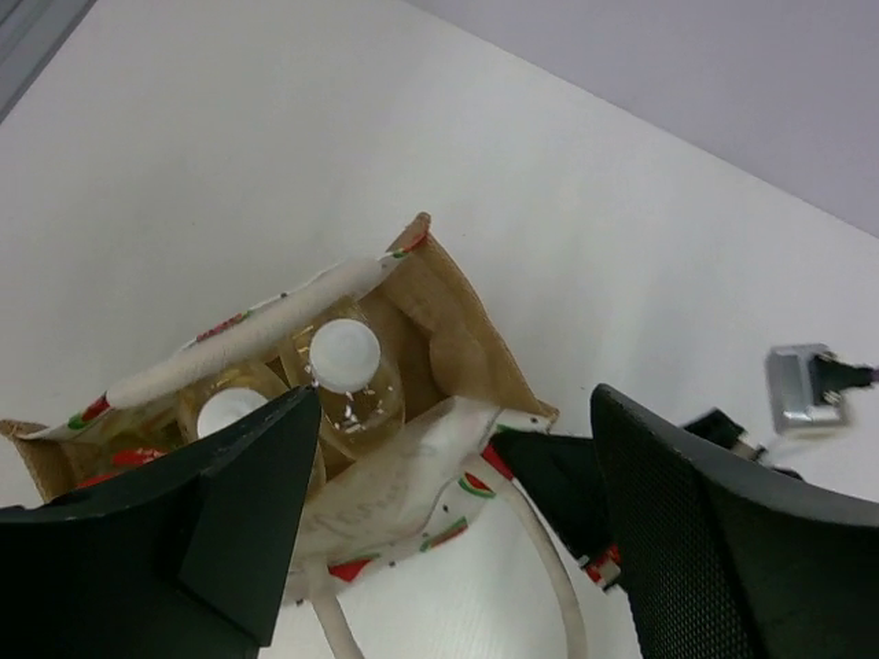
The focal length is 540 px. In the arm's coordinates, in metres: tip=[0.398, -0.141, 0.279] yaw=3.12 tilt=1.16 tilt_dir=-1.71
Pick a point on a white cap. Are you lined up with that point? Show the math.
White cap: at (346, 350)
Where the gripper would land if lowered straight down: (387, 438)
Gap right in the image ≈ -0.025 m
Gap up in the image ≈ 0.032 m
Image right, in the arm's axes = (cos(yaw), sin(yaw)) = (cos(3.12), sin(3.12)) = (-1.000, 0.022)
Image up, in the arm's axes = (-sin(yaw), cos(yaw)) = (-0.022, -1.000)
Move = gap right · image right + gap up · image up = -0.025 · (-1.000, 0.022) + 0.032 · (-0.022, -1.000) = (0.024, -0.033) m
Target = tip + move = (0.398, -0.141) + (0.024, -0.033) = (0.422, -0.174) m
Length of the move = √(0.024² + (-0.033)²) = 0.041 m
Lined up (within 0.02 m)? 0.041 ≥ 0.02, so no
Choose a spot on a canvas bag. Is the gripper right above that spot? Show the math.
Canvas bag: at (464, 387)
Where the gripper would land if lowered straight down: (387, 438)
Gap right in the image ≈ 0.051 m
Gap up in the image ≈ 0.034 m
Image right, in the arm's axes = (cos(yaw), sin(yaw)) = (cos(3.12), sin(3.12)) = (-1.000, 0.022)
Image up, in the arm's axes = (-sin(yaw), cos(yaw)) = (-0.022, -1.000)
Move = gap right · image right + gap up · image up = 0.051 · (-1.000, 0.022) + 0.034 · (-0.022, -1.000) = (-0.052, -0.033) m
Target = tip + move = (0.398, -0.141) + (-0.052, -0.033) = (0.346, -0.174) m
Length of the move = √((-0.052)² + (-0.033)²) = 0.062 m
Lined up (within 0.02 m)? 0.062 ≥ 0.02, so no
